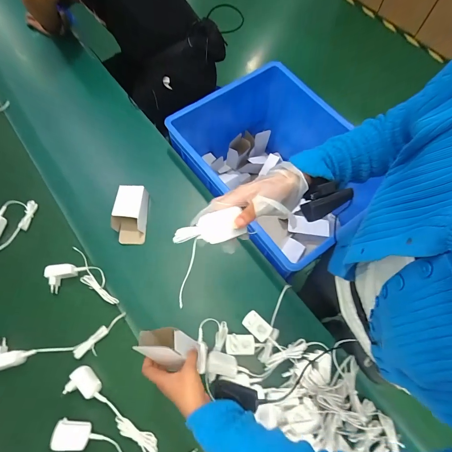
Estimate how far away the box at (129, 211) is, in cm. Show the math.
Endpoints: (132, 185), (126, 244)
Physical size ≈ 15.2 cm
Size in the image = √((132 - 126)² + (244 - 185)²) = 59 px
Focal length ≈ 270 px
Depth = focal length × physical size / size in the image = 270 × 15.2 / 59 = 69.6 cm
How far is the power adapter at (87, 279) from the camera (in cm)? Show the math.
Endpoints: (44, 269), (118, 302)
Physical size ≈ 19.0 cm
Size in the image = √((118 - 44)² + (302 - 269)²) = 81 px
Depth = focal length × physical size / size in the image = 270 × 19.0 / 81 = 63.3 cm
